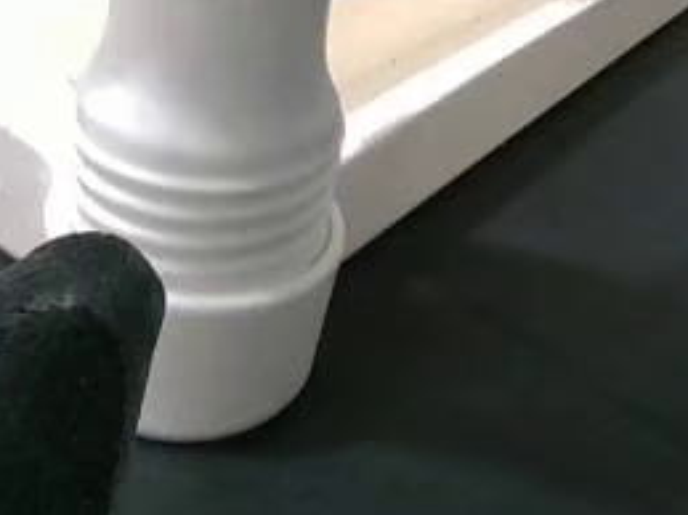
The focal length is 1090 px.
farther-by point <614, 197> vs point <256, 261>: 11.3 centimeters.
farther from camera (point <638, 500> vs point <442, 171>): Point <442, 171>.
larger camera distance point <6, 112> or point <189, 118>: Point <6, 112>.
